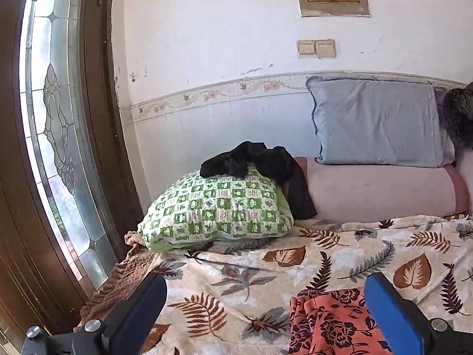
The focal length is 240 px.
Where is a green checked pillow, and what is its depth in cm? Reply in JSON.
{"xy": [222, 207], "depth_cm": 76.1}
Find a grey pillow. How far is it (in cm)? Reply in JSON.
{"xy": [365, 121], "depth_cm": 87.0}
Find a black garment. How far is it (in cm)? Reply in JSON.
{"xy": [274, 163], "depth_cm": 88.6}
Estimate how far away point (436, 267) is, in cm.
57.4
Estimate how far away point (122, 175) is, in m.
1.156
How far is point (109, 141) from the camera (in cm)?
103.5
